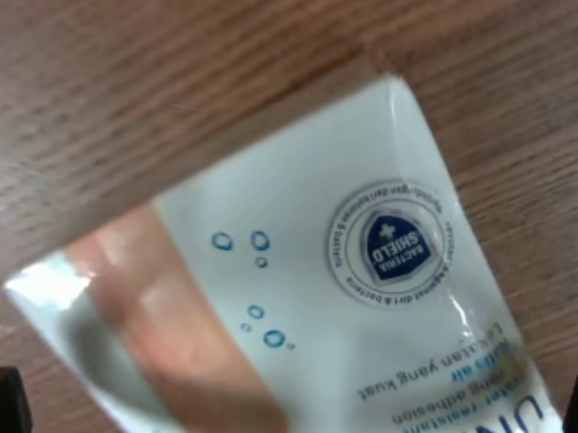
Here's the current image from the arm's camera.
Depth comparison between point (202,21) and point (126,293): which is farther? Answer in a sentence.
My answer is point (202,21).
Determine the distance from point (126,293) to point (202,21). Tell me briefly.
Straight line: 6 cm.
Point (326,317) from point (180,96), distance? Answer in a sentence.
I get 6 cm.
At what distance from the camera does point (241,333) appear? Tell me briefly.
Close to 10 cm.
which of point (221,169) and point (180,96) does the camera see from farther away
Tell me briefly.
Point (180,96).
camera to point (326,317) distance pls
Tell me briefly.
Estimated at 10 cm.
